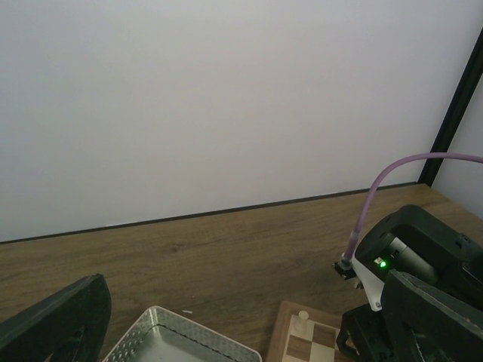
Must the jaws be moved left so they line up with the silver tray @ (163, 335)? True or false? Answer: true
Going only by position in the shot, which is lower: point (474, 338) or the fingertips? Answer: Point (474, 338) is lower in the shot.
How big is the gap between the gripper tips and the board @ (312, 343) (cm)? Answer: Estimated at 37.1 centimeters.
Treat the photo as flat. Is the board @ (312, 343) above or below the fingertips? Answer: In the photo, the board @ (312, 343) is below the fingertips.
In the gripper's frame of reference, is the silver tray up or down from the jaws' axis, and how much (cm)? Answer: Go 30.5 centimeters down.
